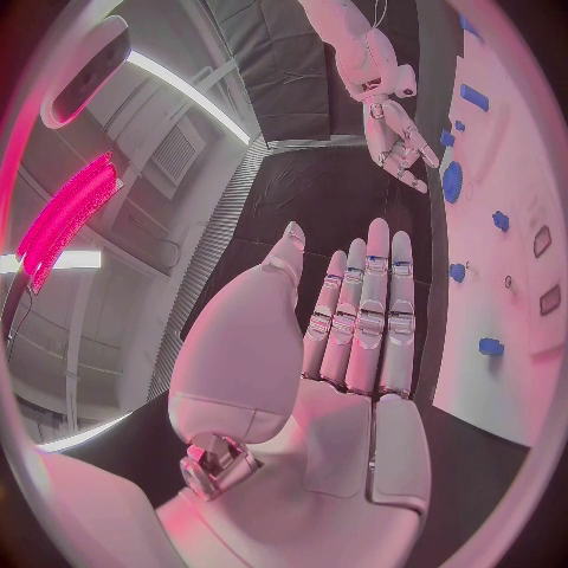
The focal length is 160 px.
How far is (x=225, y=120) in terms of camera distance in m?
1.391

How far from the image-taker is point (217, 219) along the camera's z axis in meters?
1.319

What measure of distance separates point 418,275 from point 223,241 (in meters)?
1.280

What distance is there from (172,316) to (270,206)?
1138 mm

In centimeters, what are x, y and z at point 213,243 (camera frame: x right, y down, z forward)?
(-60.7, -28.6, 123.9)

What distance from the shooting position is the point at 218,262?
1115 millimetres

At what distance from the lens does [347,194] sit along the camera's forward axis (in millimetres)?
849

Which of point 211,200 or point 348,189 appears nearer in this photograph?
point 348,189

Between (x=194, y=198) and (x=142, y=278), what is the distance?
966 millimetres

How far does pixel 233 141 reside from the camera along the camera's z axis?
5.659ft

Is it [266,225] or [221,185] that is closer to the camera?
[266,225]

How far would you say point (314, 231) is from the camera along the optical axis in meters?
0.866

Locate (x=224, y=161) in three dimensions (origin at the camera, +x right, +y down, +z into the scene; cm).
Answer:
(-74.9, -120.5, 163.1)

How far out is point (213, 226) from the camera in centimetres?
131.0

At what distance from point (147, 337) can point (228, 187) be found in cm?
151.6

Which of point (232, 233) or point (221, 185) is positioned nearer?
point (232, 233)

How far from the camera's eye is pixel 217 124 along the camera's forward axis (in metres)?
1.703

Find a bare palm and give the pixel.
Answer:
(343,356)
